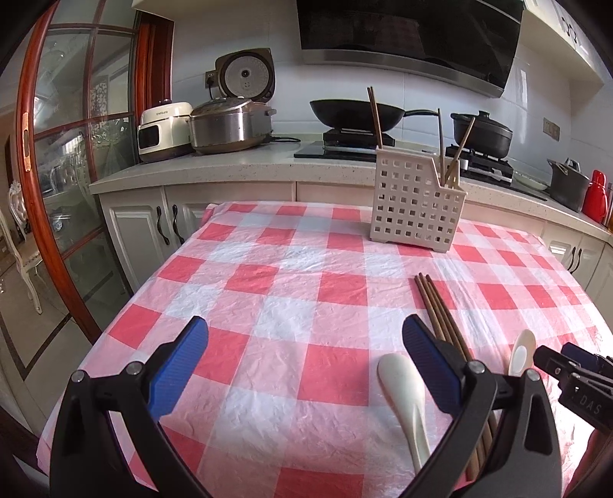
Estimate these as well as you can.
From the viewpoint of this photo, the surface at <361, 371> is 180 millimeters away.
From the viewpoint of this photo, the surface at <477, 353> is 177 millimeters away.
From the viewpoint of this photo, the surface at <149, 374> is 62 millimeters away.
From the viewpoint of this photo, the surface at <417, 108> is 821 millimeters away.
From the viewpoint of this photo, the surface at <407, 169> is 300 millimeters away.
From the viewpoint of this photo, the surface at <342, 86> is 830 millimeters away.
